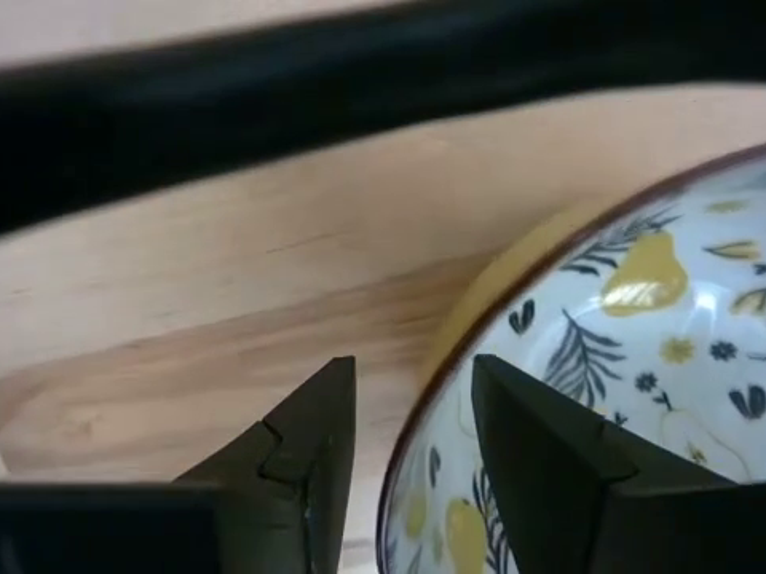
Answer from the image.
<question>What's the distance between the gripper's fingertips and the patterned bowl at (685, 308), in centimetres? Format: JSON</question>
<answer>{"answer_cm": 6.8}</answer>
